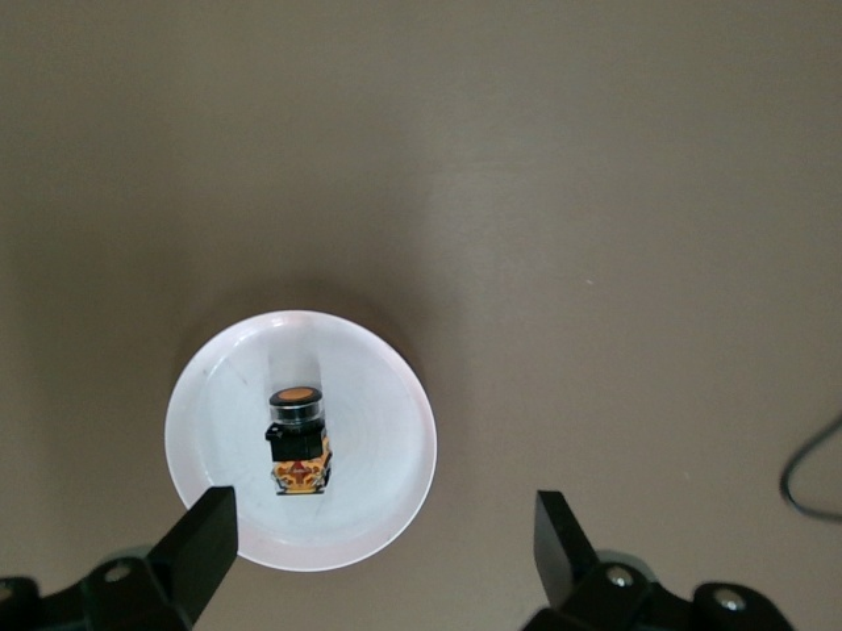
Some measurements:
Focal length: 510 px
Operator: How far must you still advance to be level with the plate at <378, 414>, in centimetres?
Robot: 18.8 centimetres
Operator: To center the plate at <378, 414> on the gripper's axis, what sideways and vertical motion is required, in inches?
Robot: left by 0.8 inches / down by 1.2 inches
